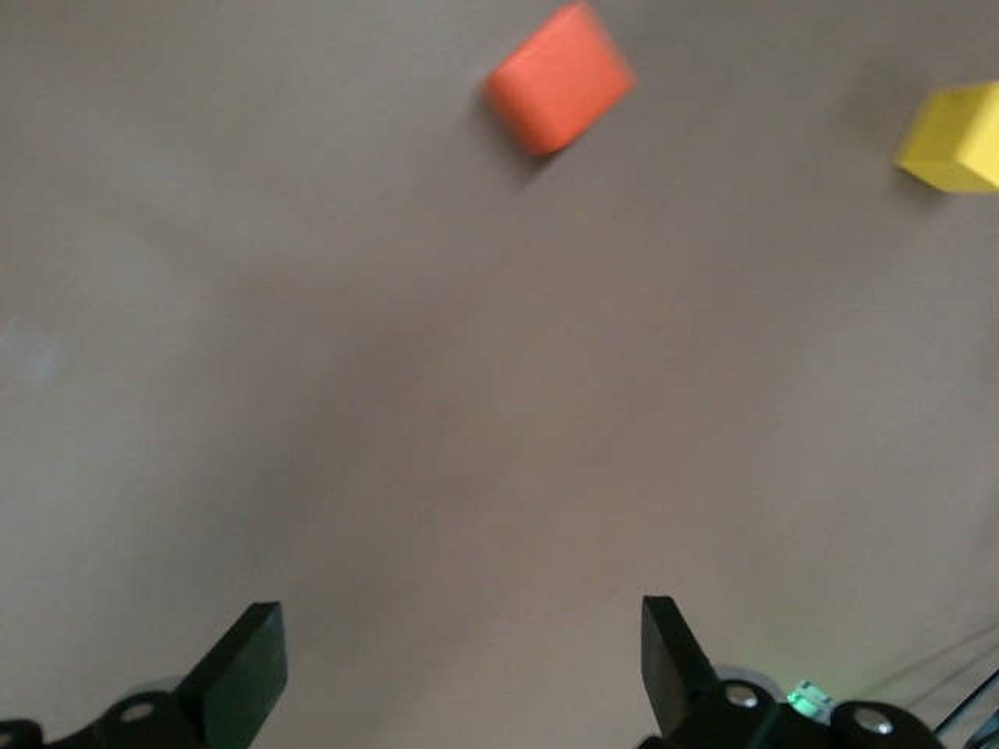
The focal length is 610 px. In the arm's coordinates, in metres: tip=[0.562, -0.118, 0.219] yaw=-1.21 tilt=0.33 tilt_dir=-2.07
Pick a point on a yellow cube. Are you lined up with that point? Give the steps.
Yellow cube: at (948, 149)
Where the gripper would land: (407, 367)
Offset right in the picture ≈ 0.338 m
Offset up in the picture ≈ 0.122 m
Picture right, in the arm's axes = (cos(yaw), sin(yaw)) = (cos(-1.21), sin(-1.21)) = (0.353, -0.936)
Picture up, in the arm's axes = (-sin(yaw), cos(yaw)) = (0.936, 0.353)
Move = offset right × picture right + offset up × picture up = 0.338 × (0.353, -0.936) + 0.122 × (0.936, 0.353) = (0.234, -0.273) m
Goal = tip + move = (0.562, -0.118) + (0.234, -0.273) = (0.796, -0.391) m
Distance to move = √(0.234² + (-0.273)²) = 0.360 m
Lined up (within 0.02 m)? 0.360 ≥ 0.02, so no
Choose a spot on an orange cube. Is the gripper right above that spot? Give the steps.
Orange cube: at (567, 74)
Where the gripper would land: (407, 367)
Offset right in the picture ≈ 0.088 m
Offset up in the picture ≈ 0.158 m
Picture right, in the arm's axes = (cos(yaw), sin(yaw)) = (cos(-1.21), sin(-1.21)) = (0.353, -0.936)
Picture up, in the arm's axes = (-sin(yaw), cos(yaw)) = (0.936, 0.353)
Move = offset right × picture right + offset up × picture up = 0.088 × (0.353, -0.936) + 0.158 × (0.936, 0.353) = (0.179, -0.027) m
Goal = tip + move = (0.562, -0.118) + (0.179, -0.027) = (0.741, -0.145) m
Distance to move = √(0.179² + (-0.027)²) = 0.181 m
Lined up (within 0.02 m)? 0.181 ≥ 0.02, so no
